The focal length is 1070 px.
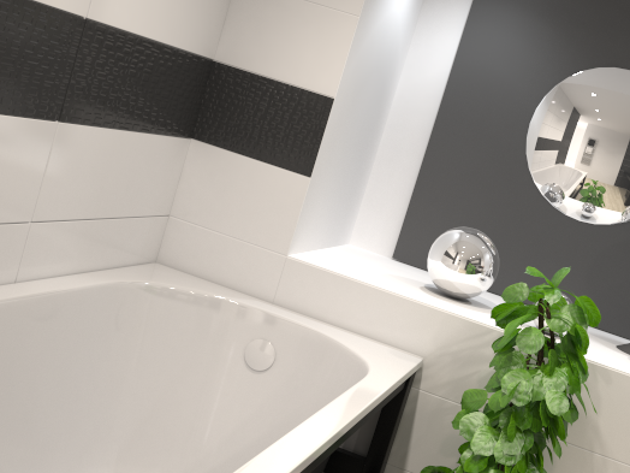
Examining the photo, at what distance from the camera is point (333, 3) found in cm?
358

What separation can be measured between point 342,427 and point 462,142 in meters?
2.06

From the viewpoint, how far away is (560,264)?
421 cm

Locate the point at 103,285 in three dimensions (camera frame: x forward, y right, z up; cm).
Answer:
(325, -63, -15)

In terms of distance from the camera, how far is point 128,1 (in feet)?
9.94

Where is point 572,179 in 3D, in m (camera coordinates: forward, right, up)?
(4.14, 1.02, 0.22)

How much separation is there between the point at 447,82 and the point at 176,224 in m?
1.29

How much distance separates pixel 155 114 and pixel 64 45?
2.14ft

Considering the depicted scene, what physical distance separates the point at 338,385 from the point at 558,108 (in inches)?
61.2

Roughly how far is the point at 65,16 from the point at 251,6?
3.35 ft

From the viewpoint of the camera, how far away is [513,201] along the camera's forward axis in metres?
4.25

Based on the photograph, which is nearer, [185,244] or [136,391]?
[136,391]

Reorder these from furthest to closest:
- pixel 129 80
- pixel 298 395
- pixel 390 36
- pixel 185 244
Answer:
pixel 390 36 > pixel 185 244 > pixel 298 395 > pixel 129 80

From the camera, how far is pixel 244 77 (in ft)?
12.1

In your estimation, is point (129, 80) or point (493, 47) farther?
point (493, 47)

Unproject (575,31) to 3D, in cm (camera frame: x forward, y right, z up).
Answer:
(416, 103, 81)

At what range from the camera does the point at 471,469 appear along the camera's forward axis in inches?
123

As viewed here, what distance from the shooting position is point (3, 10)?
98.6 inches

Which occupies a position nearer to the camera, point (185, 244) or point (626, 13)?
point (185, 244)

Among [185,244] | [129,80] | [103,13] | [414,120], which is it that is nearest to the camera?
[103,13]

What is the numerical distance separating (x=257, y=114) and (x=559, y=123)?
125 cm

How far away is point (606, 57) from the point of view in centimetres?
413

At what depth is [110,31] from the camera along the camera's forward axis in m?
2.99
